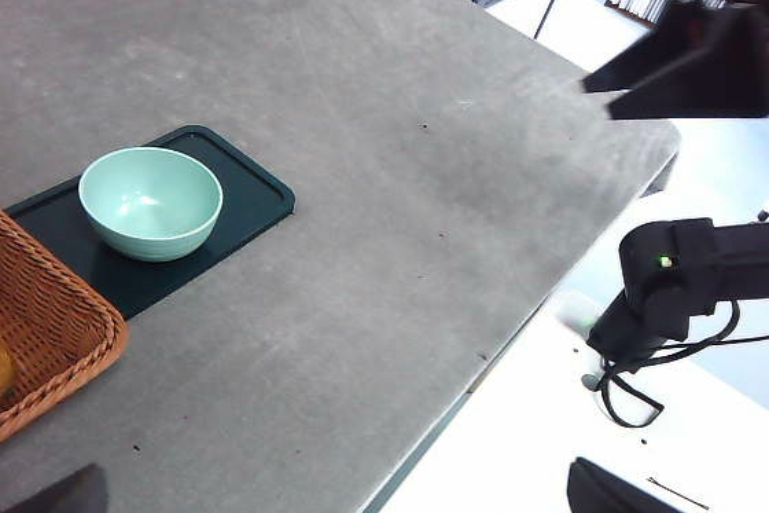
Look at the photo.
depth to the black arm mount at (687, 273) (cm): 50.9
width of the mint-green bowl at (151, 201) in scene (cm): 12.0
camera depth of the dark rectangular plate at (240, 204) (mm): 647
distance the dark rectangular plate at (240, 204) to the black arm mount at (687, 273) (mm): 417
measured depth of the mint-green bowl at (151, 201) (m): 0.608
